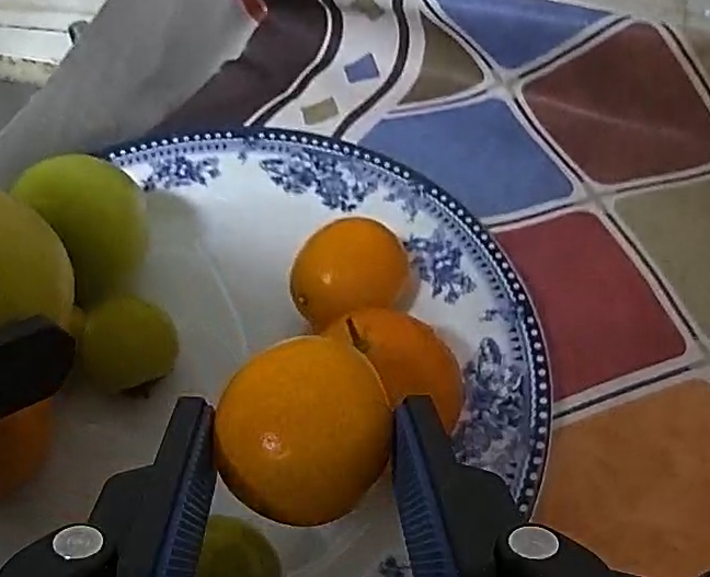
> How far into the scene is the orange seen at (x=302, y=427), counting from the camera? [mm]
Approx. 111 mm
> the surface at (x=122, y=306) further than 430 mm from cam
No
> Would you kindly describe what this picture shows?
A black two-fingered gripper is around a round orange fruit above a plate holding more orange and green fruits, on a cloth with a colourful tile-like pattern.
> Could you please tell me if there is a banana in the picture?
No, there isn't.
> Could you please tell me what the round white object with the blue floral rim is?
A plate.
